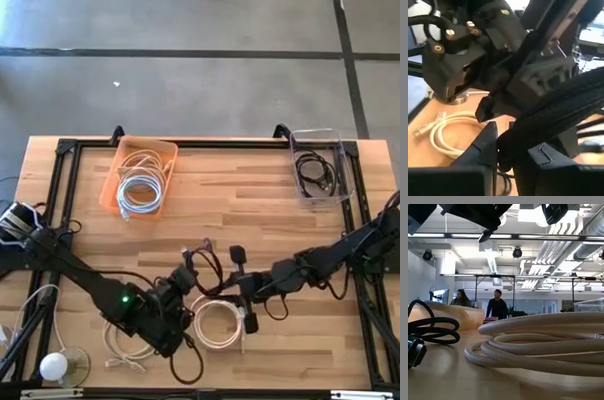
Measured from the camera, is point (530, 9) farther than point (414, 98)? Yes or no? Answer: No.
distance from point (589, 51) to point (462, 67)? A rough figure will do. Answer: Approximately 906 millimeters.
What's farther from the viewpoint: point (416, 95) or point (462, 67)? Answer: Point (416, 95).
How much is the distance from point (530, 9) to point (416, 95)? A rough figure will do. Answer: Approximately 2148 millimeters.
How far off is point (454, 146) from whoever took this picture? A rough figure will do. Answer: Approximately 352 millimeters.
